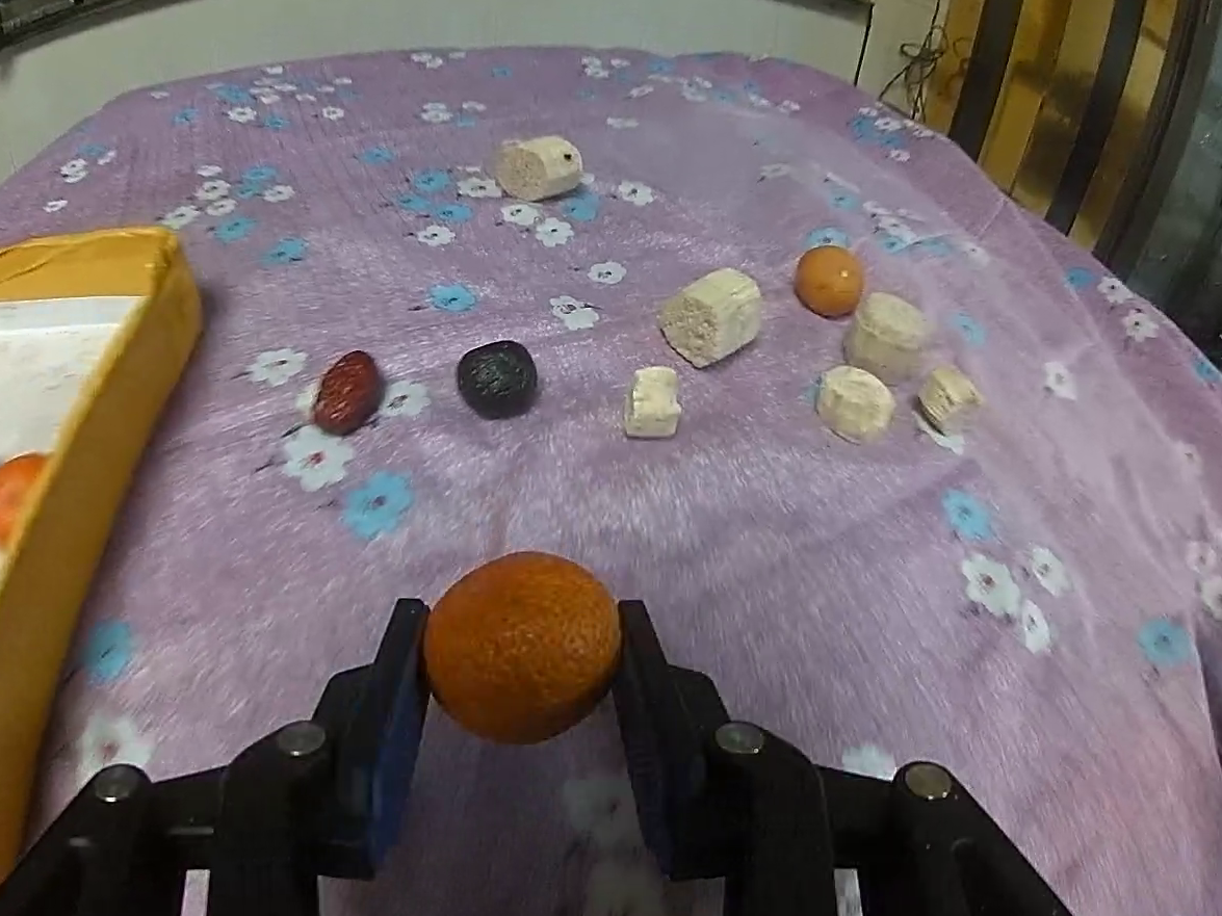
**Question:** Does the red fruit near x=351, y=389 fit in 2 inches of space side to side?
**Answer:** Yes.

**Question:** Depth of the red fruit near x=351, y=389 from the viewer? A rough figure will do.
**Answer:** About 8 inches.

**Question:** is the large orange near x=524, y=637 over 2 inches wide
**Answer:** No.

